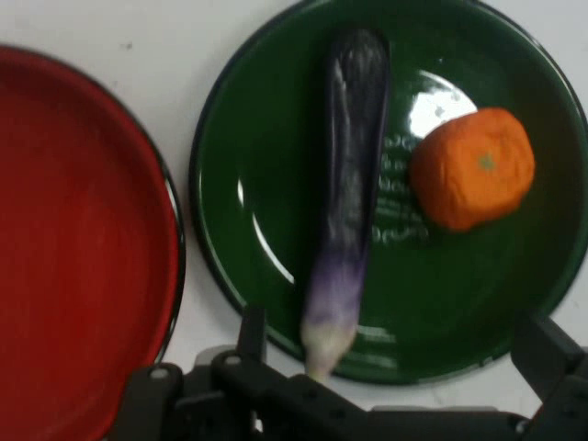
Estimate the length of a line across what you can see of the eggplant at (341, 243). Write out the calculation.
True span ≈ 18.8 cm
Edge pixels: (328, 375), (363, 29)
Apparent span = sqrt((363 - 328)^2 + (375 - 29)^2) = 348 px
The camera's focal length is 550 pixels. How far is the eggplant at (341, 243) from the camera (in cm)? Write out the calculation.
Depth = focal length * true span / apparent span = 550 * 18.8 / 348 = 29.7 cm
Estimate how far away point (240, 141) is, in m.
0.316
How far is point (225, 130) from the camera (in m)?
0.309
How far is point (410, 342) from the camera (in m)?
0.309
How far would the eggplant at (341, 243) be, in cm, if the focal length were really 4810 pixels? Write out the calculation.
Depth = focal length * true span / apparent span = 4810 * 18.8 / 348 = 259.9 cm
